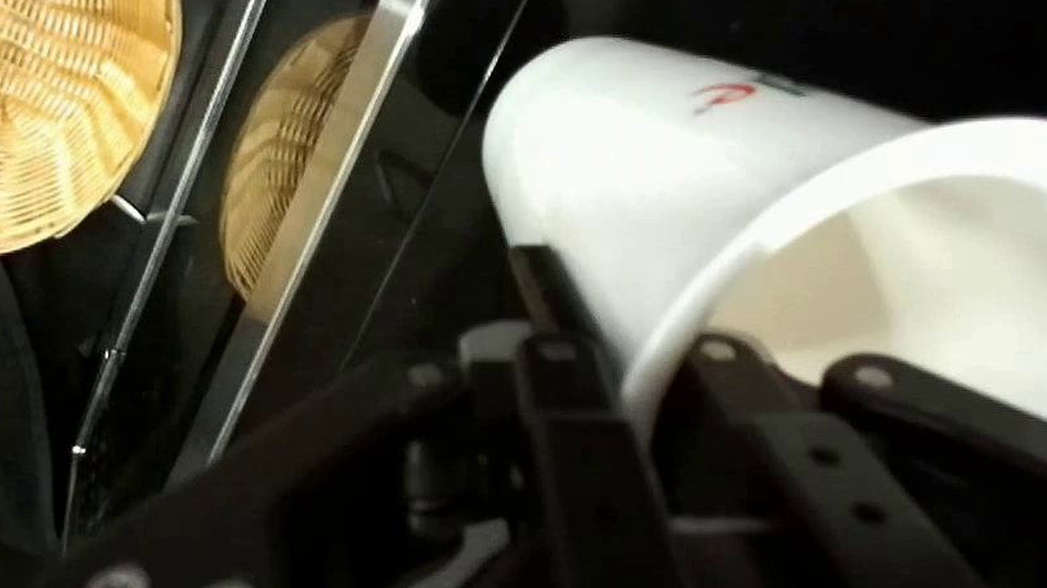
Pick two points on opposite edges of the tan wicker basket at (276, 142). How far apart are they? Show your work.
Physical size: about 15.6 cm
Opposite edges: (225, 266), (325, 25)
Size in pixels = sqrt((325 - 225)^2 + (266 - 25)^2) = 261 px
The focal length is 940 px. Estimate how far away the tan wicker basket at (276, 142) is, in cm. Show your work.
Depth = focal length * physical size / size in pixels = 940 * 15.6 / 261 = 56.2 cm
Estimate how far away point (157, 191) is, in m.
0.584
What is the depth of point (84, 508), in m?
0.569
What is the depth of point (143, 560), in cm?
8.8
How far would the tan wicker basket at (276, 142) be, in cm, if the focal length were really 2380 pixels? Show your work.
Depth = focal length * physical size / size in pixels = 2380 * 15.6 / 261 = 142.3 cm
